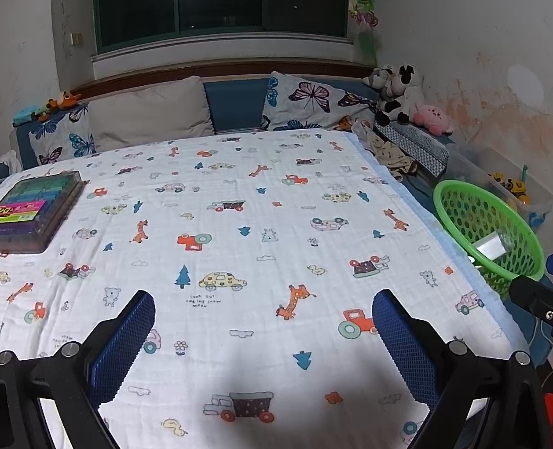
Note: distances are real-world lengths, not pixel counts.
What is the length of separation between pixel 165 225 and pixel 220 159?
0.223m

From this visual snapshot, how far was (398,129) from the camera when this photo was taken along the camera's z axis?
1.237m

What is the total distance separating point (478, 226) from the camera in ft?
1.581

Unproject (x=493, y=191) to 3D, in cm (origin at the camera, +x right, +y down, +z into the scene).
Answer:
(69.5, -9.9, 65.5)

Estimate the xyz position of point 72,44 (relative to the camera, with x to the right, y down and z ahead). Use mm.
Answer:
(-1301, -1161, 1073)

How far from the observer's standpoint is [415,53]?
1.176 meters

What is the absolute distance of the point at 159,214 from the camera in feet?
1.243

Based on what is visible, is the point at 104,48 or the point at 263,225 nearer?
the point at 263,225

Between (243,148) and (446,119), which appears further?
(446,119)

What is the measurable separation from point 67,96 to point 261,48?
1374 mm

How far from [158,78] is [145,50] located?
0.507 m

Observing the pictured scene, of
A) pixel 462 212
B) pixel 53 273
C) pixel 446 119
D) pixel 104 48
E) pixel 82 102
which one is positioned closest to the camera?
pixel 53 273

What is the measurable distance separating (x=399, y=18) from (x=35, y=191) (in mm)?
1900

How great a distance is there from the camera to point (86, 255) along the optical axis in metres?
0.304

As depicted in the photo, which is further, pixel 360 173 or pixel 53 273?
pixel 360 173

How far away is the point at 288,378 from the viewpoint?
203 millimetres

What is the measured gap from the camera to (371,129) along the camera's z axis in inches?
48.08

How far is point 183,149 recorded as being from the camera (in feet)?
1.901

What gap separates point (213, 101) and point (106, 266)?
3.770 feet

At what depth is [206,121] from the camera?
1.196m

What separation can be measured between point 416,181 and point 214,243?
1.077m

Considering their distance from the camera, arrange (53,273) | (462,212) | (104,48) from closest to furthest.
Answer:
(53,273), (462,212), (104,48)

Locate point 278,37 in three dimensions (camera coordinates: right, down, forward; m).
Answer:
(0.033, -1.389, 1.667)
